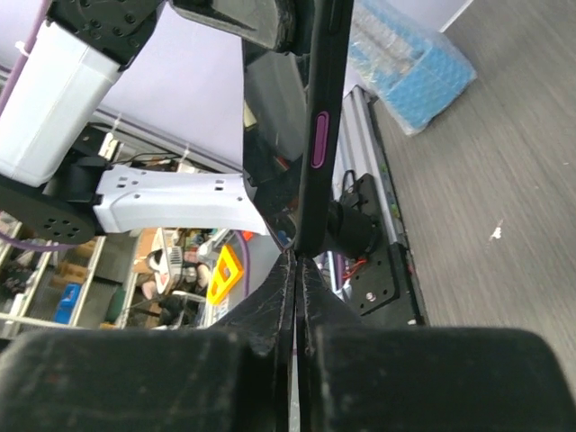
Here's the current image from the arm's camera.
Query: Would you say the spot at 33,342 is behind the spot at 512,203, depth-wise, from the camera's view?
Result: no
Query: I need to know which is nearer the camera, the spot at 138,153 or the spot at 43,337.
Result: the spot at 43,337
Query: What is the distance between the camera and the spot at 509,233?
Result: 35.2 cm
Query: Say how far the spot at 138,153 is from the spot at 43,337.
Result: 78.1 cm
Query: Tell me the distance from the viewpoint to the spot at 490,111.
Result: 41.9 cm
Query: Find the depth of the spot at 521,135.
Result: 37.5 cm
